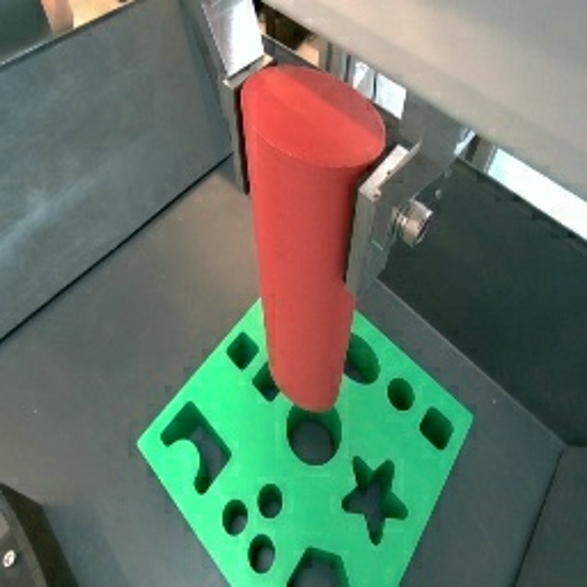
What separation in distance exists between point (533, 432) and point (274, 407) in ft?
0.942

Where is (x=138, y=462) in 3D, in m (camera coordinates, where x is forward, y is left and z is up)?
(0.371, 0.155, -0.132)

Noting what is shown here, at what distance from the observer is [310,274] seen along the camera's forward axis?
13.8cm

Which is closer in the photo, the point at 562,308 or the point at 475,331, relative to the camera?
the point at 562,308

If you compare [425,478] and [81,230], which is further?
[81,230]

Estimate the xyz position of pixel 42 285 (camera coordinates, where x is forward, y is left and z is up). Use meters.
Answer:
(0.454, 0.313, 0.008)

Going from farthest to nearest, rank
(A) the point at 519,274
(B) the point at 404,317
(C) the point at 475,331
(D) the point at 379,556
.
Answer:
(B) the point at 404,317 > (C) the point at 475,331 > (A) the point at 519,274 > (D) the point at 379,556

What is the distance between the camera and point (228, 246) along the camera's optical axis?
504 millimetres

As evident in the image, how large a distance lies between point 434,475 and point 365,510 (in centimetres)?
7.4

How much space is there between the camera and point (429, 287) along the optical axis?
426 millimetres

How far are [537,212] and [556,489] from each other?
0.209 metres

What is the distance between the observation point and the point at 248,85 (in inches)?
4.96

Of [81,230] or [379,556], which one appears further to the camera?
[81,230]

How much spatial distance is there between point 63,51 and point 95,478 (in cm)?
39.6

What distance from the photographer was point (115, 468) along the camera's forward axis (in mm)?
368

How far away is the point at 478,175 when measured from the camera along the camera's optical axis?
1.099 ft

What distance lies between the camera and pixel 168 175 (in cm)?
53.8

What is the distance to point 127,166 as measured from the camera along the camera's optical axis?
50.6cm

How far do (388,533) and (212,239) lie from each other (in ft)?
1.160

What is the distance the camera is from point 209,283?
0.476 metres

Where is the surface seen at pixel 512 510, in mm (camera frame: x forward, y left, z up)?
(353, -225, -162)

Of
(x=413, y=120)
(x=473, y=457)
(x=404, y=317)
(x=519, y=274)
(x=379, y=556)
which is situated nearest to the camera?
(x=413, y=120)

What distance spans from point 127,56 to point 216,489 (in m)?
0.454
